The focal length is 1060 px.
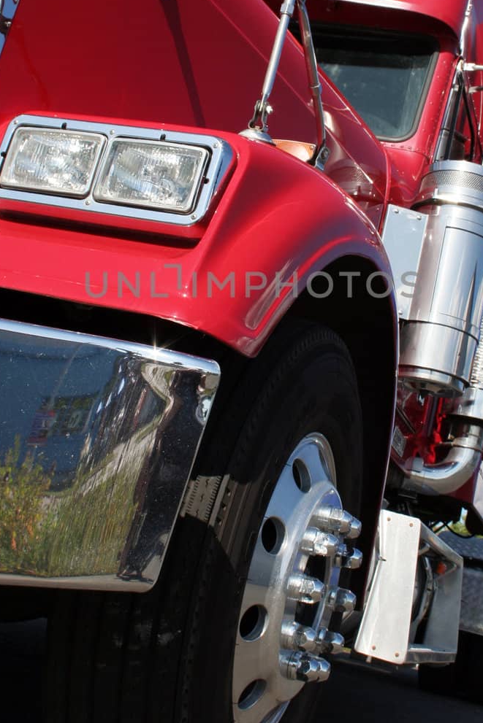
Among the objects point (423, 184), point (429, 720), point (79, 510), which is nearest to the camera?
point (79, 510)

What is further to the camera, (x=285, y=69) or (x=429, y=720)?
(x=429, y=720)

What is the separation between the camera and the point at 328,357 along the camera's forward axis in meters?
2.36

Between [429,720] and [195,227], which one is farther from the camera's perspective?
[429,720]

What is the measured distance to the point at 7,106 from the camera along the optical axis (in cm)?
205

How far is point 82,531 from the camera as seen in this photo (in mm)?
1628

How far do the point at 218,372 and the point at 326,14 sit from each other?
2885 mm

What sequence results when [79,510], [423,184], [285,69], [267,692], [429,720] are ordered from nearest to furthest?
[79,510]
[267,692]
[285,69]
[423,184]
[429,720]

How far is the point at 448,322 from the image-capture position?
352cm

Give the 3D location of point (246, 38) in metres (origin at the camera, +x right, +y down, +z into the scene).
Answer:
(0.01, -0.89, 2.88)

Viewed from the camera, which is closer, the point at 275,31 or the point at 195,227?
the point at 195,227

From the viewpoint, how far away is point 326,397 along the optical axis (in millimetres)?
2371

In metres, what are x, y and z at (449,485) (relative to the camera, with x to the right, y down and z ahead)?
(0.83, 0.50, 4.29)

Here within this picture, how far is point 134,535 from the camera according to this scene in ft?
5.45

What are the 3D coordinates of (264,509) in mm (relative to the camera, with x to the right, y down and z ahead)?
(46, 289, 2102)

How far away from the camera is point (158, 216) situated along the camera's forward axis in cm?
178

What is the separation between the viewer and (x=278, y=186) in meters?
2.00

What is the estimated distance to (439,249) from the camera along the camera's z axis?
3.59 meters

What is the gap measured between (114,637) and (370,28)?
296cm

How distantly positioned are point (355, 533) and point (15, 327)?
1132 millimetres

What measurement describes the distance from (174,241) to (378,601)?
1414mm

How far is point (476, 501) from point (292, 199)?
3433 mm

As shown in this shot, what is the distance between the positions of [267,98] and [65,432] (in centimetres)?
95
